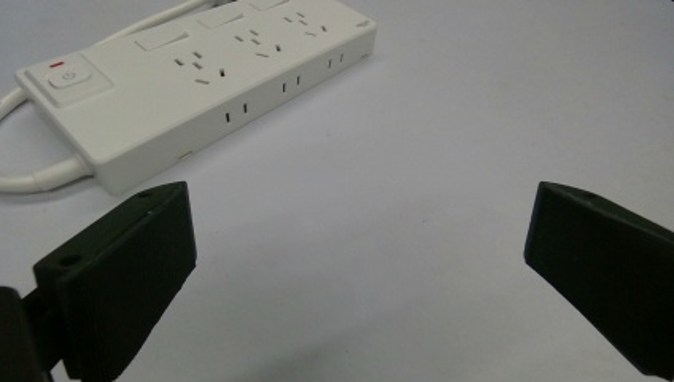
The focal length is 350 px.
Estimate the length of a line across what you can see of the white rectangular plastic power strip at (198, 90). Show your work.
Real span: about 20.9 cm
Edge pixels: (61, 134), (375, 34)
Apparent span = sqrt((375 - 61)^2 + (134 - 34)^2) = 330 px
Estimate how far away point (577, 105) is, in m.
0.276
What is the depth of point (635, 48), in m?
0.358
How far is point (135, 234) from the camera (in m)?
0.068
